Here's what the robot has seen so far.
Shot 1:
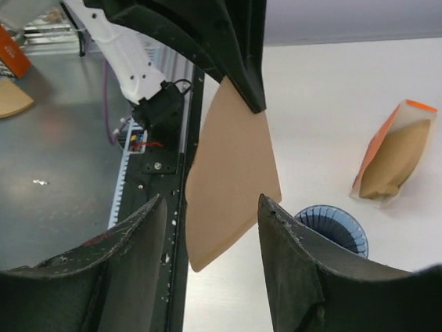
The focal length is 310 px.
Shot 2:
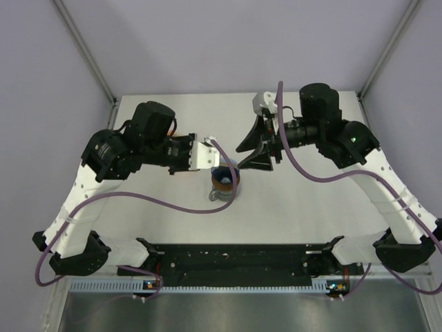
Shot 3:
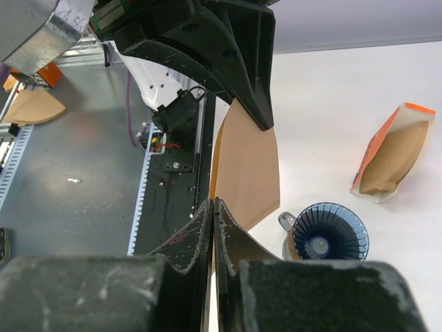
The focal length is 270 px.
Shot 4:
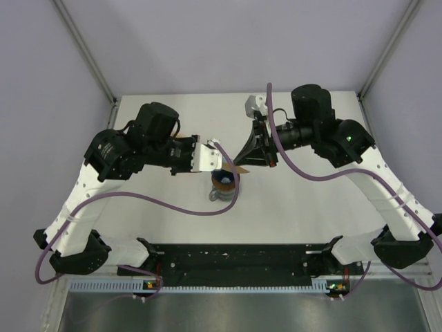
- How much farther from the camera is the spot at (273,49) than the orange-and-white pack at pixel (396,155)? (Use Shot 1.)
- 9.1 in
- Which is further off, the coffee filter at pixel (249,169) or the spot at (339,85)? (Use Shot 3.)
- The spot at (339,85)
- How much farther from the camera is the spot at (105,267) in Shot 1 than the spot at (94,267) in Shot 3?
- 1.4 in
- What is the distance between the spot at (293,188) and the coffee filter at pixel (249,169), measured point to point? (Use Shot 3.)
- 15.2 in
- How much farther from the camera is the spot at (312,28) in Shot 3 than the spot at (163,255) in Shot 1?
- 6.8 in
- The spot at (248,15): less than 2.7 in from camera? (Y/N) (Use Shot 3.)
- N
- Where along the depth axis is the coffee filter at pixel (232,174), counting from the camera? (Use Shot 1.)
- 7.6 in
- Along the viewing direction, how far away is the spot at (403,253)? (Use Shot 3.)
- 18.5 in
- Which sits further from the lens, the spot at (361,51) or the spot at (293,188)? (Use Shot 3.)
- The spot at (361,51)
